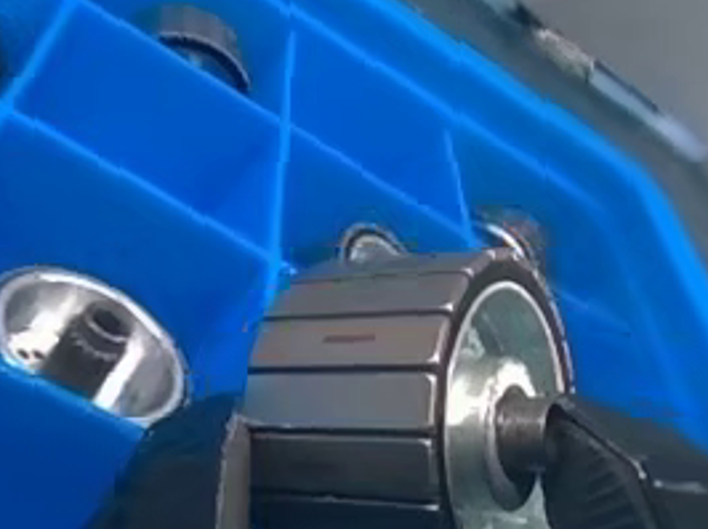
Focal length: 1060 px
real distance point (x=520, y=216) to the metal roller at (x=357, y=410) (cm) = 18.6
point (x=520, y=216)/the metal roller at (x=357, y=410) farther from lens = point (x=520, y=216)
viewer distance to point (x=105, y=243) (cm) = 16.9
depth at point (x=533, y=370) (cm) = 10.3
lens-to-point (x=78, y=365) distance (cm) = 14.4
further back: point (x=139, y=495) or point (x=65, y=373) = point (x=65, y=373)
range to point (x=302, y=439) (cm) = 9.3
